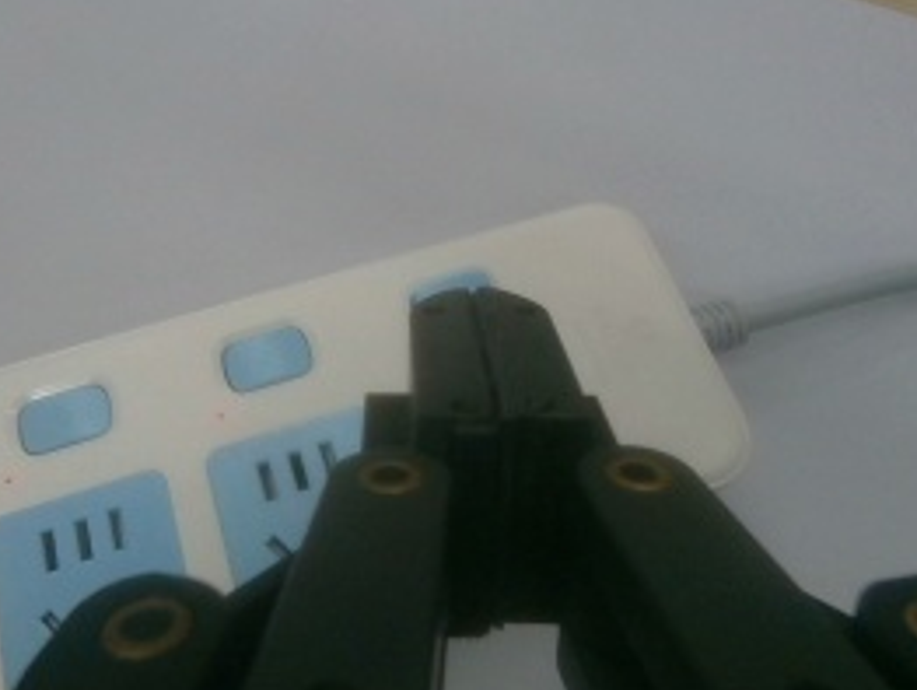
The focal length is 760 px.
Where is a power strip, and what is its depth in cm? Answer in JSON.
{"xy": [124, 457], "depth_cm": 15.1}
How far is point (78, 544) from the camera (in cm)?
14.4
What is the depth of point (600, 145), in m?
0.23
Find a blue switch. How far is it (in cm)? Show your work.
Pixel: (267, 359)
Endpoints: (224, 371), (308, 347)
Size in the image = √((308 − 224)² + (371 − 347)²) = 87 px
Real size ≈ 1.8 cm
Depth = focal length × real size ÷ size in the image = 760 × 1.8 ÷ 87 = 15.7 cm
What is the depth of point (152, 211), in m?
0.21
